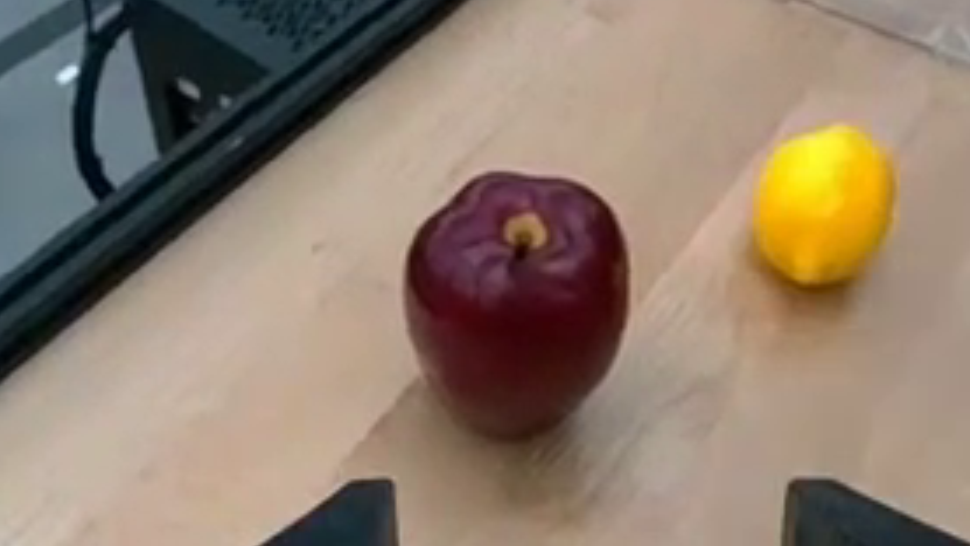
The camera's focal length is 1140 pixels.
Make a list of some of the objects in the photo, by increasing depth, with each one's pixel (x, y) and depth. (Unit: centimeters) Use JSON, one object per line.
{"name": "dark red apple", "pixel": [516, 292], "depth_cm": 32.6}
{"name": "yellow lemon", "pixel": [824, 201], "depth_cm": 40.8}

